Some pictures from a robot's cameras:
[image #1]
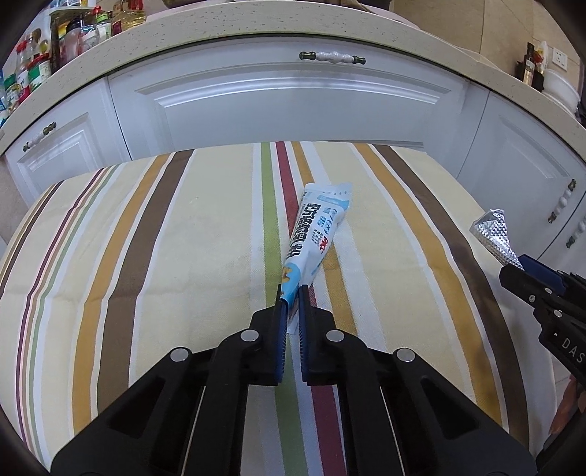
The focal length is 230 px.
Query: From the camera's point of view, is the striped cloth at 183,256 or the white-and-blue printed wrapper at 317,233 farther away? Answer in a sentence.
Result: The striped cloth is further away.
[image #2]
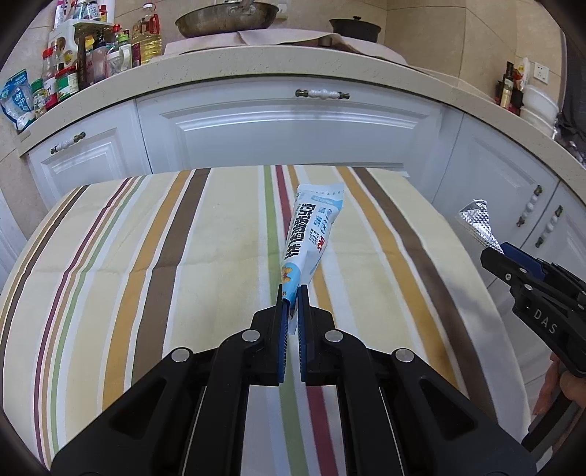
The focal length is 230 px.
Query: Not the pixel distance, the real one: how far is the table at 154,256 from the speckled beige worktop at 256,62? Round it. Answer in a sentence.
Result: I get 37 centimetres.
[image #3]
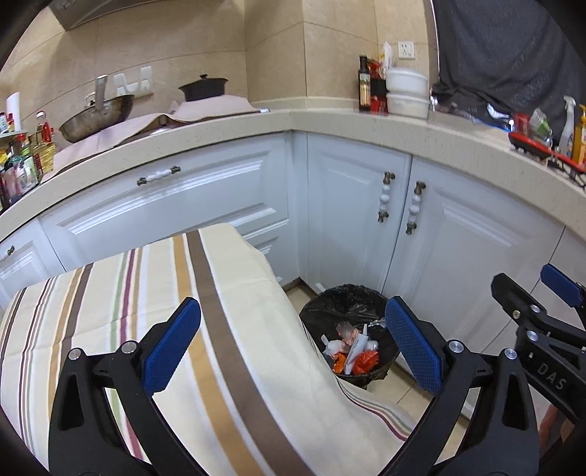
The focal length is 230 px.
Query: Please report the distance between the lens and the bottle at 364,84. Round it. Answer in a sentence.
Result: The depth is 69 centimetres.
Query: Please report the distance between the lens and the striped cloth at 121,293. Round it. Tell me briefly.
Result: Roughly 30 centimetres.
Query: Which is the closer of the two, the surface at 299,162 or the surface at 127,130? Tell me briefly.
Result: Should be the surface at 127,130.
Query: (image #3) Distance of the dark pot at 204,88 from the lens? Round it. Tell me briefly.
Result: Around 63 centimetres.
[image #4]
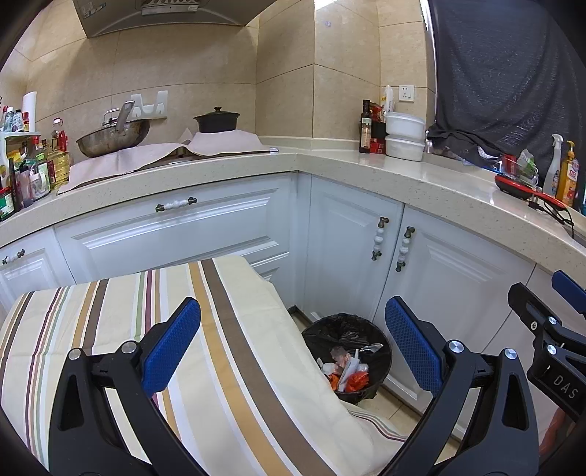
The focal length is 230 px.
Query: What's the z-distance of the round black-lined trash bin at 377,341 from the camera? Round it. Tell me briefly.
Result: About 59 centimetres from the camera.
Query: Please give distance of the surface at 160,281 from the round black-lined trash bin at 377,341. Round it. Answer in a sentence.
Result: They're about 61 centimetres apart.
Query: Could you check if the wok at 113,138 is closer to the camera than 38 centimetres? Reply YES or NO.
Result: NO
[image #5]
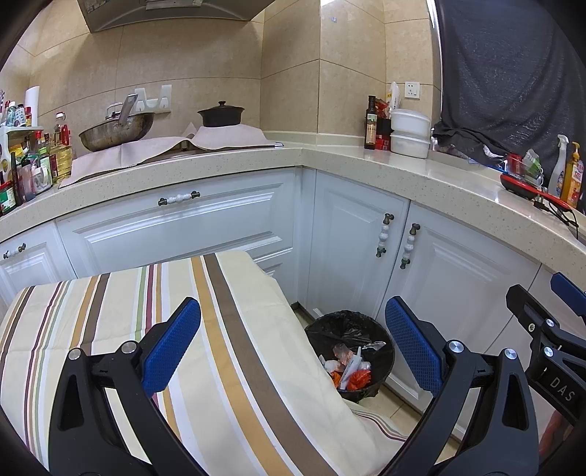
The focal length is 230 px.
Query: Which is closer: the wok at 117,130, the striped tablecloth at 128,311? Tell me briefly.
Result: The striped tablecloth, I think.
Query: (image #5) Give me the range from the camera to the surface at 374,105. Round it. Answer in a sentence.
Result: I'd estimate 78 centimetres.
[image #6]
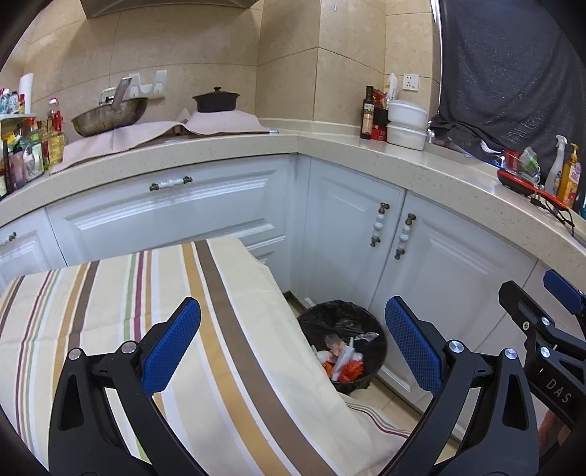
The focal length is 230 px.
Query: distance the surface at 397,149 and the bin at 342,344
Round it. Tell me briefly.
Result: About 64 centimetres, straight-line.
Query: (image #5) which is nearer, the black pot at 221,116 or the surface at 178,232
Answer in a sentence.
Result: The surface at 178,232 is nearer.
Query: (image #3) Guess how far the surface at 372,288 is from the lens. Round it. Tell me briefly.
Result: About 62 centimetres.
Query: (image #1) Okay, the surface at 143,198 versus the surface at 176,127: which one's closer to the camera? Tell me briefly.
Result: the surface at 143,198
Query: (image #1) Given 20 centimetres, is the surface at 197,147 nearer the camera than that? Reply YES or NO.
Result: NO
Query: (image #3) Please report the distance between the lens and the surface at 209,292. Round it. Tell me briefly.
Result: Maybe 31 centimetres.
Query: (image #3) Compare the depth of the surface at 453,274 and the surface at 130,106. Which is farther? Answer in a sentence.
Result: The surface at 130,106 is the farther one.
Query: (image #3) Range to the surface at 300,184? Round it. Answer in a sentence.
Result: I'd estimate 74 centimetres.
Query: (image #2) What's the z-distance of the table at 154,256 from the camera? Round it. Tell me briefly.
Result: 22 centimetres, roughly.
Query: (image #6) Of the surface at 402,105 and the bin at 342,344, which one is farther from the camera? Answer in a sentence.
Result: The surface at 402,105 lies farther out.
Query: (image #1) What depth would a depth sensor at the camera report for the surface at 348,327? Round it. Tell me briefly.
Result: 13 centimetres.
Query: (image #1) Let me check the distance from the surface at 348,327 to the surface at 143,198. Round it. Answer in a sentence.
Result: It comes to 24 centimetres.
